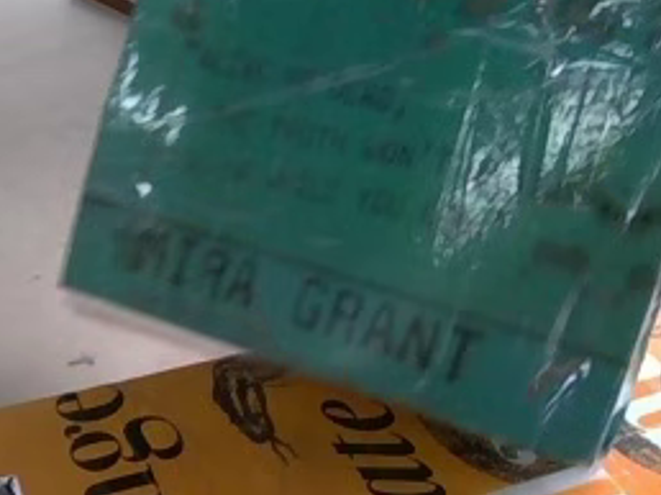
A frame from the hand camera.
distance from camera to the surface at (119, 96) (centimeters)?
25.5 cm

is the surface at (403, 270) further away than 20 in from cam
no

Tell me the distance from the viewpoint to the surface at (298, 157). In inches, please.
9.6 in

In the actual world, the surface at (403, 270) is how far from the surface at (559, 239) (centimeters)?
3.5 cm

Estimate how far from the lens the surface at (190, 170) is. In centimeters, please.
24.9 cm

